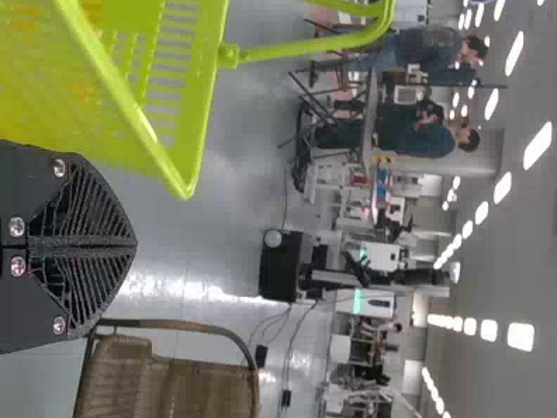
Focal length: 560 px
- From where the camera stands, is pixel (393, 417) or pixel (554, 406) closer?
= pixel (554, 406)
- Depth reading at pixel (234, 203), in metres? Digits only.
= 3.75
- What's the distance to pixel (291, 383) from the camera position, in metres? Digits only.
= 6.40
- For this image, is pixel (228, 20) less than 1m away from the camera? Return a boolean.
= False
